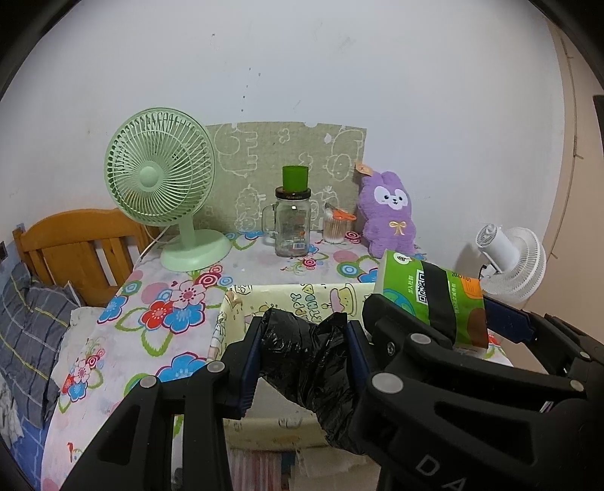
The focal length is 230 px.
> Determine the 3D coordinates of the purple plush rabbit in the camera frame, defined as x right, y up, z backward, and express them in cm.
(19.5, 11.0, -49.3)
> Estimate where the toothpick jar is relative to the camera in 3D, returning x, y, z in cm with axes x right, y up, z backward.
(7.1, 8.9, -54.0)
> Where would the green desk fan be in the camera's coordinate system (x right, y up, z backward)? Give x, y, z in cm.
(-22.5, 12.5, -30.5)
